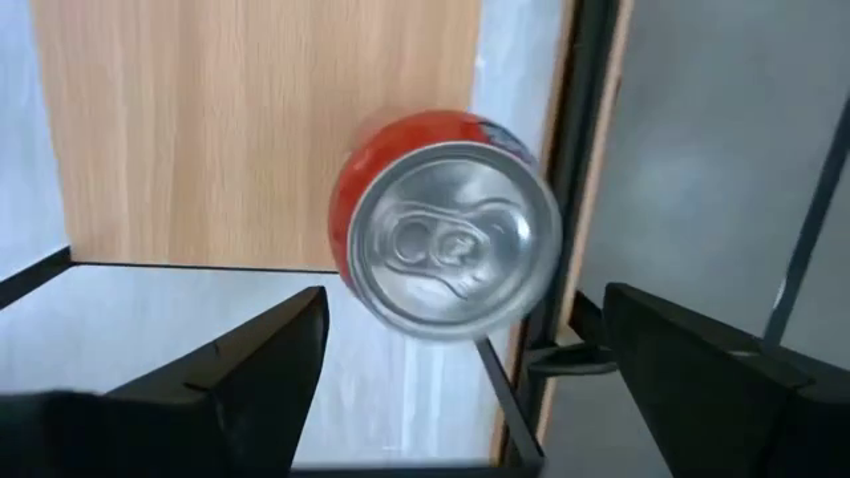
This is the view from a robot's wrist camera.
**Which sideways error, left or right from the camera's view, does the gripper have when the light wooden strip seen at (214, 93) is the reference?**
right

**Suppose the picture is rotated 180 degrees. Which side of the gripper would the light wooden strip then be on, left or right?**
right

